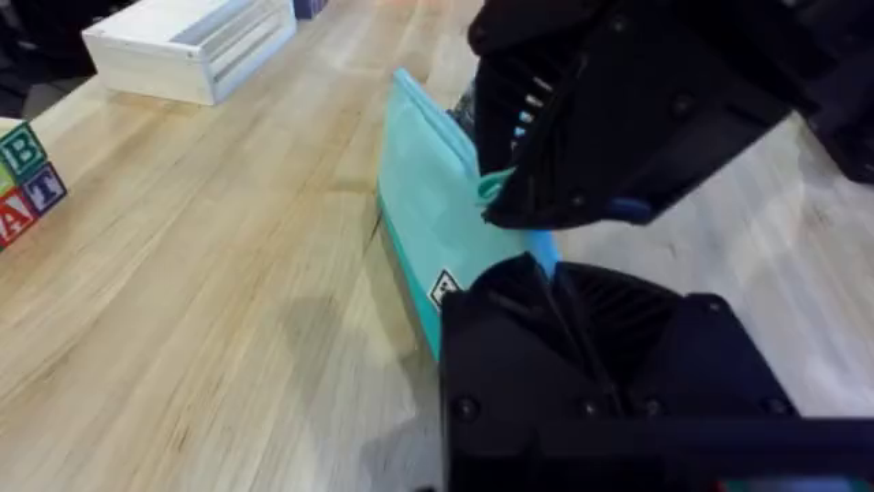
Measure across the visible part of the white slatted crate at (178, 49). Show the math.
Physical size ~ 18.2 cm
Edge pixels: (90, 52), (273, 52)
Apparent size = 273 - 90 = 183 px
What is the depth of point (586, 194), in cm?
14.7
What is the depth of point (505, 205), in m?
0.185
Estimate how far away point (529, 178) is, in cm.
17.2
